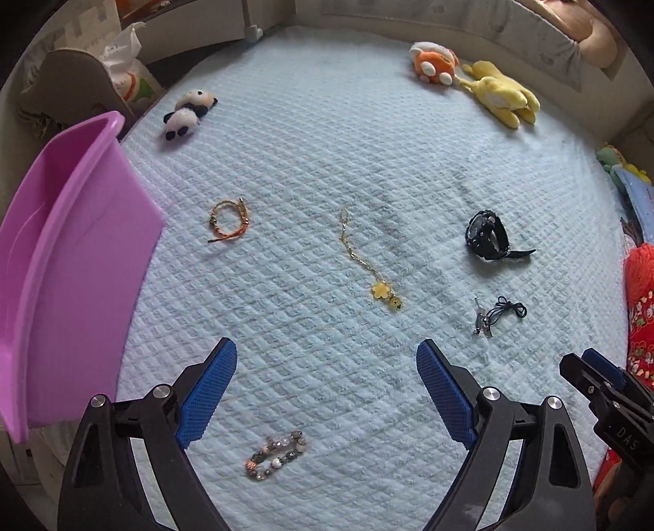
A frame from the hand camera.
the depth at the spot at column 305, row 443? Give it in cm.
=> The camera is 21.9 cm from the spot at column 305, row 443.
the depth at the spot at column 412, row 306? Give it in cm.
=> The camera is 27.5 cm from the spot at column 412, row 306.
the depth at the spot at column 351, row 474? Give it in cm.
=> The camera is 20.5 cm from the spot at column 351, row 474.
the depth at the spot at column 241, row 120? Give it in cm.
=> The camera is 38.0 cm from the spot at column 241, row 120.
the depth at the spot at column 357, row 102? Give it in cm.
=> The camera is 40.6 cm from the spot at column 357, row 102.
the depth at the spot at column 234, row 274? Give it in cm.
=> The camera is 28.2 cm from the spot at column 234, row 274.
